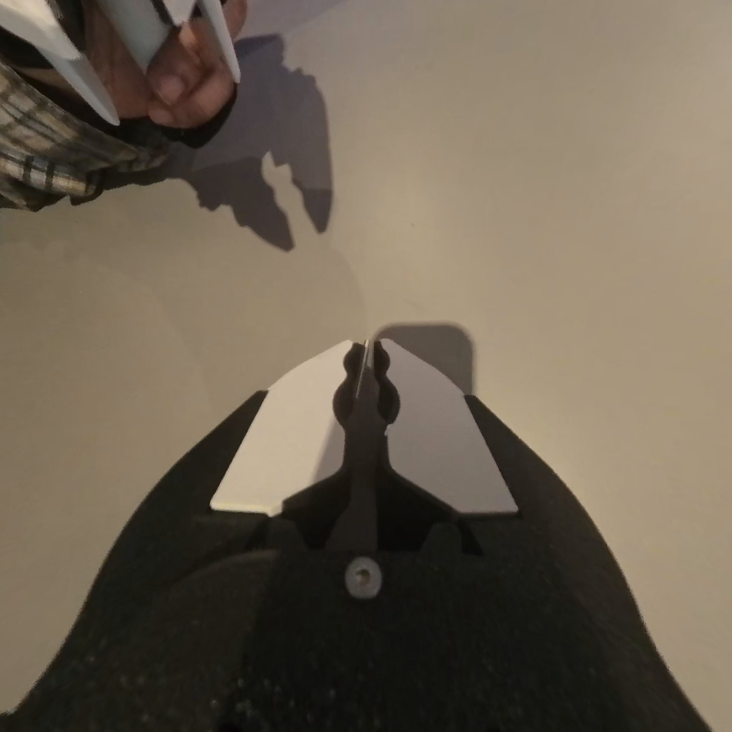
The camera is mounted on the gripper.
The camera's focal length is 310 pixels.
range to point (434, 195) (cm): 16.7
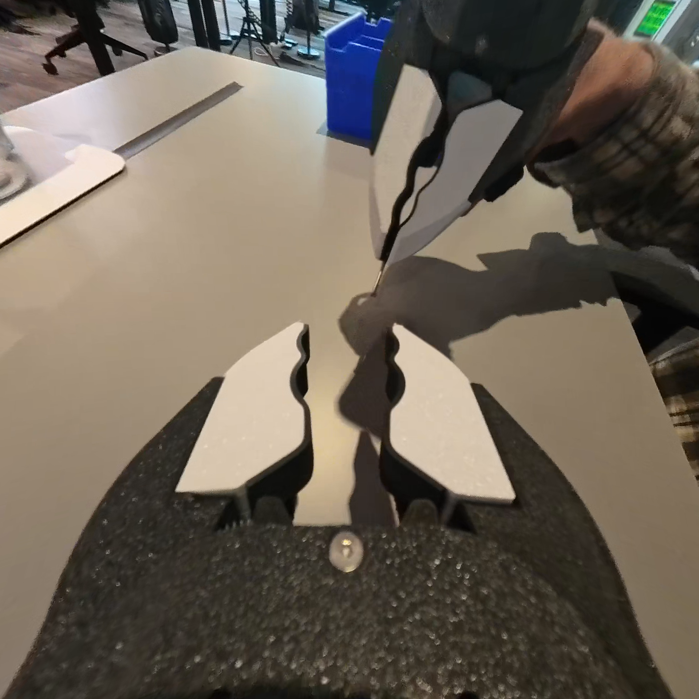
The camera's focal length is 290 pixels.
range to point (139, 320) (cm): 22.4
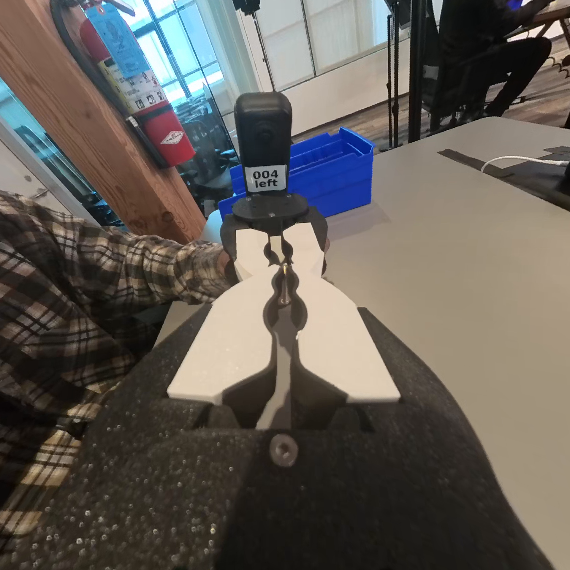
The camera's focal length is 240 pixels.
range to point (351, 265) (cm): 35.1
